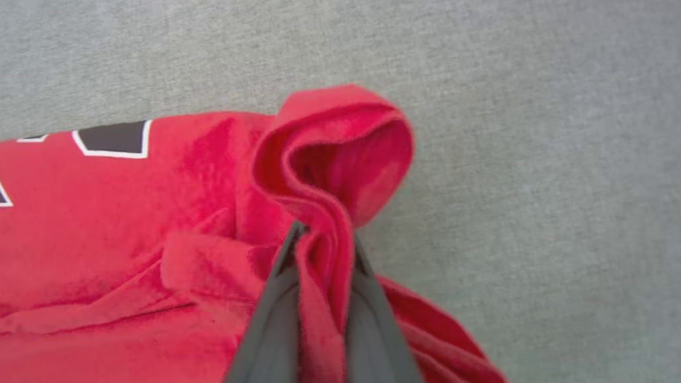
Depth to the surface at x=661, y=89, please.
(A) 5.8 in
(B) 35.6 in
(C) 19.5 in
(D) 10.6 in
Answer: A
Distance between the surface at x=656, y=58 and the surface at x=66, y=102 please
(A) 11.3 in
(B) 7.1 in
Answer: A
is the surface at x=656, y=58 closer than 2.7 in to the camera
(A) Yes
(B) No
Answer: B
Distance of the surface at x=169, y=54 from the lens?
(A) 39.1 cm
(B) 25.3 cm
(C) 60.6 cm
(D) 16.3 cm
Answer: D
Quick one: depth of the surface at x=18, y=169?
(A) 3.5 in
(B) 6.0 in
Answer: B
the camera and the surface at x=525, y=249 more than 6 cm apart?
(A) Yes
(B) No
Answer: A
